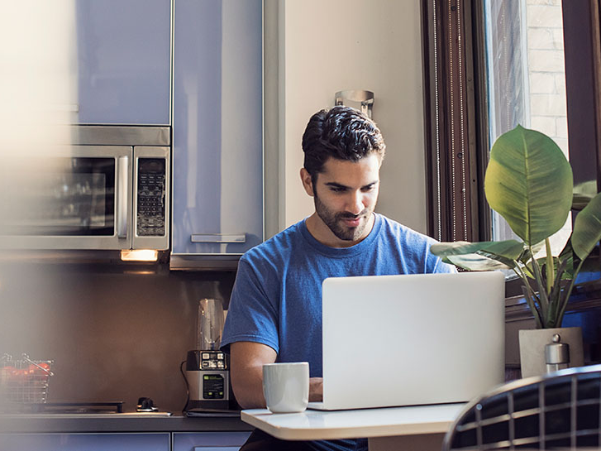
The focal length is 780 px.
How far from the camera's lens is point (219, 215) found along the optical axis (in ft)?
8.77

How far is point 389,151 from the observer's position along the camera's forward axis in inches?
104

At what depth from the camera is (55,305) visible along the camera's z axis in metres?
2.86

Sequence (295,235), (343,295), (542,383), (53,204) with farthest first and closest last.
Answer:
(53,204)
(295,235)
(343,295)
(542,383)

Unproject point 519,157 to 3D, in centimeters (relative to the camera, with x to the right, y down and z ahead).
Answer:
(34, -11, 122)

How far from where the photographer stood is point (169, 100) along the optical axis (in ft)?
8.88

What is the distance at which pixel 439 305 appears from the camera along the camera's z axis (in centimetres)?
124

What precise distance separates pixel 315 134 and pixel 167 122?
39.6 inches

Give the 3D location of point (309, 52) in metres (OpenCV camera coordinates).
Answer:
(0.03, -0.58, 2.64)

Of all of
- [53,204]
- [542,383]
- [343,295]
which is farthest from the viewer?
[53,204]

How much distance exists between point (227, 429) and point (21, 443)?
589mm

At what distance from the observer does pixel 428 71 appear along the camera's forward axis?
2602mm

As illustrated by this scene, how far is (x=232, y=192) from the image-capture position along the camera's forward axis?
269 cm

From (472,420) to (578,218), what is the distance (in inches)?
25.9

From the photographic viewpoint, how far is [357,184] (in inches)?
69.5

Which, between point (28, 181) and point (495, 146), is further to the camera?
point (28, 181)

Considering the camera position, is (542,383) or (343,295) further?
(343,295)

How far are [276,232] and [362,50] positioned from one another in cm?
69

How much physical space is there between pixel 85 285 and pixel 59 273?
0.39ft

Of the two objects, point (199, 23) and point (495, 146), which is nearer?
point (495, 146)

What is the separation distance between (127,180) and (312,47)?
77 centimetres

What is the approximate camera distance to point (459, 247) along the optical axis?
4.17 ft

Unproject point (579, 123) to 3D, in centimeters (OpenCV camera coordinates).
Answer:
(54, -20, 150)
